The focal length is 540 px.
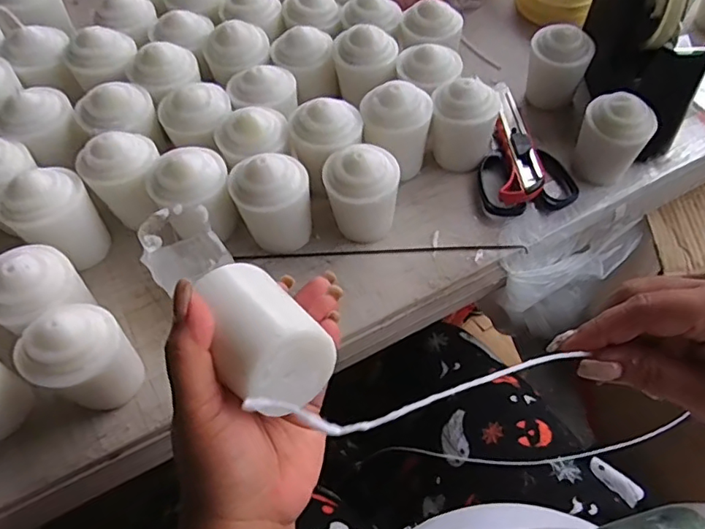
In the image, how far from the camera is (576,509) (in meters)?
0.409

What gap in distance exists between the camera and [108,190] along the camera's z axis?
17.50 inches

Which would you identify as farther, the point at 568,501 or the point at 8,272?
the point at 568,501

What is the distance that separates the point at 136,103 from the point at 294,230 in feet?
0.541

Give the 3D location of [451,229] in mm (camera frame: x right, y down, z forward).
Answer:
(84, -28, 454)

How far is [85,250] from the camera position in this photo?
438 millimetres

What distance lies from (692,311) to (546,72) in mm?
339

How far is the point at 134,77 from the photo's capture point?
1.645 ft

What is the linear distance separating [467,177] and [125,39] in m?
0.319

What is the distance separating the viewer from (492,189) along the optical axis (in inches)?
18.62

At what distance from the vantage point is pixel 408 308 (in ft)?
1.398

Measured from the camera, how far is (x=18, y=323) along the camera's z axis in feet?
1.213

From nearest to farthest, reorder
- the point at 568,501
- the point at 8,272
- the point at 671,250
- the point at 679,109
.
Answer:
the point at 8,272
the point at 568,501
the point at 679,109
the point at 671,250

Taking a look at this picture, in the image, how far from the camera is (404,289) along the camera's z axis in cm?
42.5

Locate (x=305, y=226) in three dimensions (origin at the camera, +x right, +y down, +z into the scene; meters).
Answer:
(-0.035, -0.028, 0.441)

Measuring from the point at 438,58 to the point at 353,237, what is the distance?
0.574 feet

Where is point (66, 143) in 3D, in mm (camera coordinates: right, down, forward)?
(-227, -94, 480)

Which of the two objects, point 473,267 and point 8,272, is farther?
point 473,267

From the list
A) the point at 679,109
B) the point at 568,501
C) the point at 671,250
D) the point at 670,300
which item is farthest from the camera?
the point at 671,250

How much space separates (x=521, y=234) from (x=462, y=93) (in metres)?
0.124

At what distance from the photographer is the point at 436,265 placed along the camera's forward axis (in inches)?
17.28

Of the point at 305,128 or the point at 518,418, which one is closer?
the point at 305,128

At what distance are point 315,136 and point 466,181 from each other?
0.449 ft
